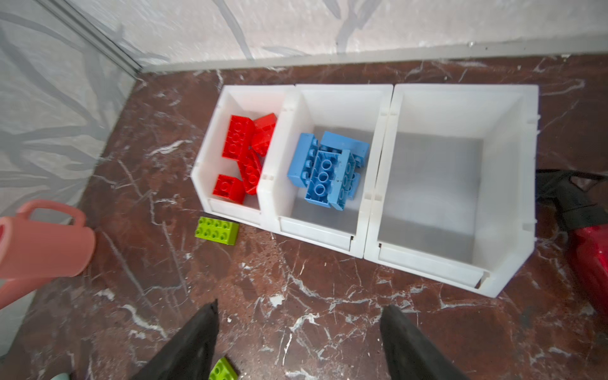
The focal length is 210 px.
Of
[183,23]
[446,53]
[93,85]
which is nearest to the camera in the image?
[446,53]

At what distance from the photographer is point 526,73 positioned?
269 millimetres

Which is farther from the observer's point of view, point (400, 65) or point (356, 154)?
point (400, 65)

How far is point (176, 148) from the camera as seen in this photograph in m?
0.446

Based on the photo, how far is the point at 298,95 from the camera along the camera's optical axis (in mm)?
276

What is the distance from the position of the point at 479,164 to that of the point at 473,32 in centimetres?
19.7

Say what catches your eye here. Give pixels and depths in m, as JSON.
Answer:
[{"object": "blue studded plastic bricks", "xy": [328, 168], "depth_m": 0.271}]

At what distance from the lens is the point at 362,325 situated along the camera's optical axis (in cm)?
25.3

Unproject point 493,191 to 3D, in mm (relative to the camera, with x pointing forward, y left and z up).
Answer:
(216, -200, 0)

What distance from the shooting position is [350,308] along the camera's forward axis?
0.262m

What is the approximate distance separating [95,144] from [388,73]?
72.9 cm

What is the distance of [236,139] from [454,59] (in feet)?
1.101

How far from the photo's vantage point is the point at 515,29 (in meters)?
0.293

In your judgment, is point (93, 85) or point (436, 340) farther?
point (93, 85)

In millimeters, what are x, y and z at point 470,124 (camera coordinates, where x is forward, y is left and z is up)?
(245, -200, 72)

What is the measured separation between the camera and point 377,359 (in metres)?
0.239

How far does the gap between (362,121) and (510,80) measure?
0.188 meters

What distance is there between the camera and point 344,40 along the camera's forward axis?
0.374 metres
